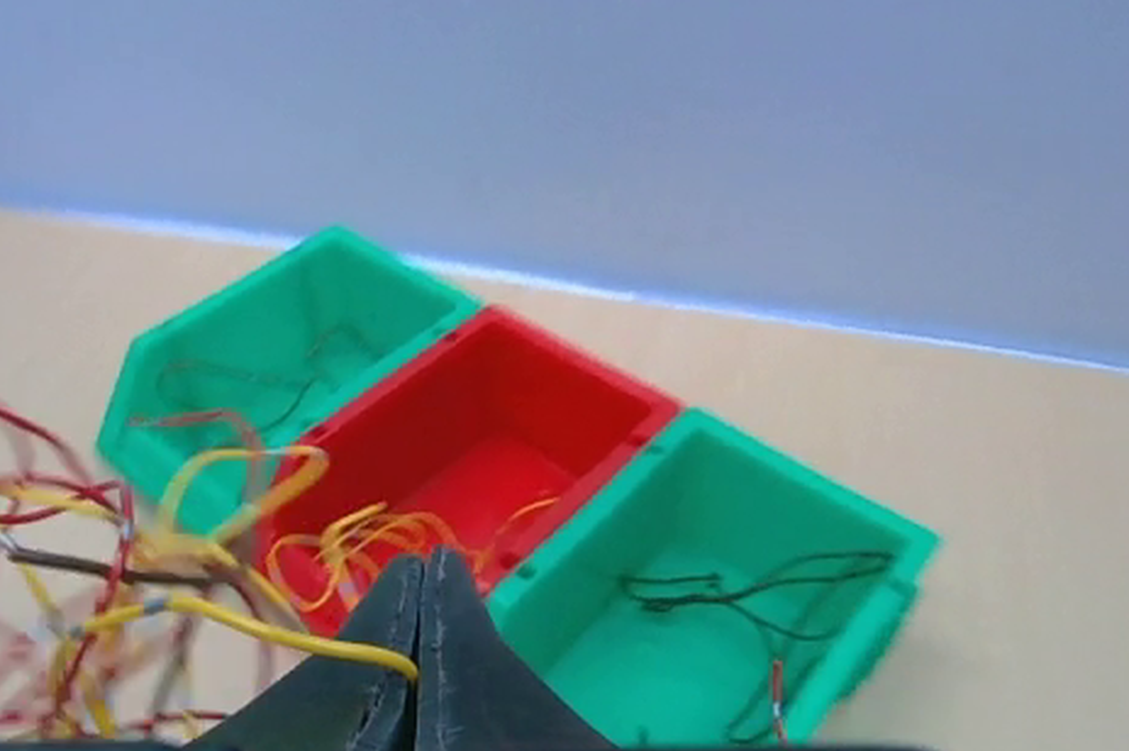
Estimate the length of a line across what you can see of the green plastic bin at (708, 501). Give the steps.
True size ≈ 12.1 cm
Edges: (613, 481), (832, 700)
Size in the image = √((832 − 613)² + (700 − 481)²) = 310 px
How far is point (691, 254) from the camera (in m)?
0.605
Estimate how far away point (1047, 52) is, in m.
0.468
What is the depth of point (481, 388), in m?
0.507
